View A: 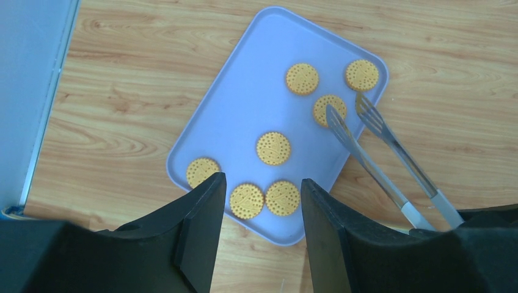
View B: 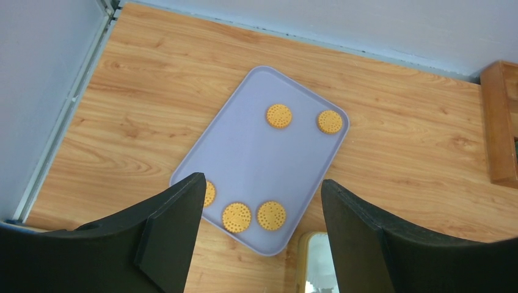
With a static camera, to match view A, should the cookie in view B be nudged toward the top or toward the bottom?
toward the top

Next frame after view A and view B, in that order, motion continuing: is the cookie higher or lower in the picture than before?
lower

